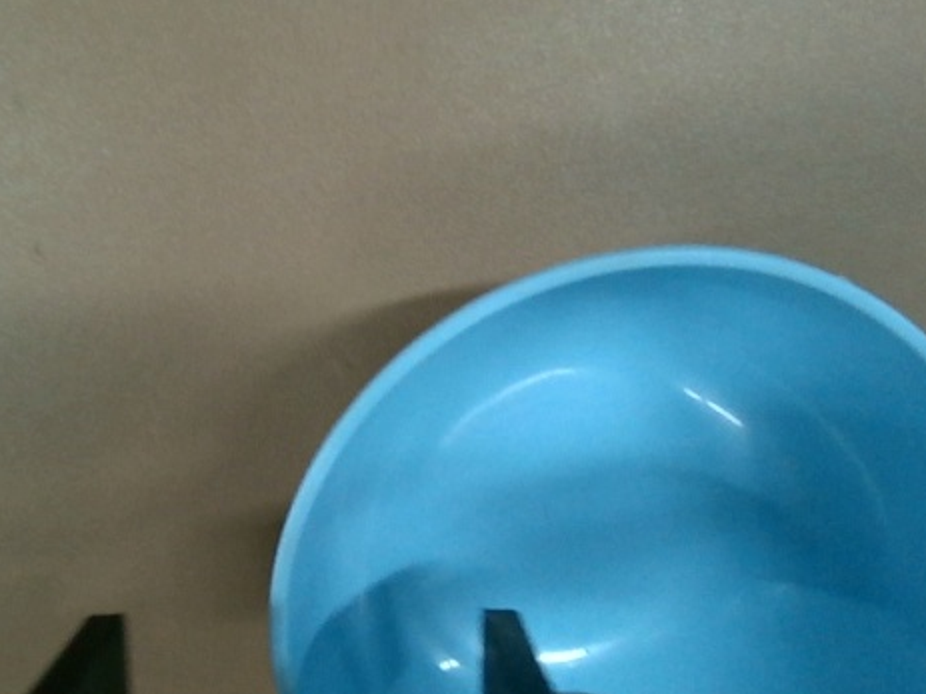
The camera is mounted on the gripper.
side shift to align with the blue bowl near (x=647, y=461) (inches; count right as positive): +3
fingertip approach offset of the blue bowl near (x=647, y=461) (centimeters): 2
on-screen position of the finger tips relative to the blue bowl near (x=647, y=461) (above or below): below
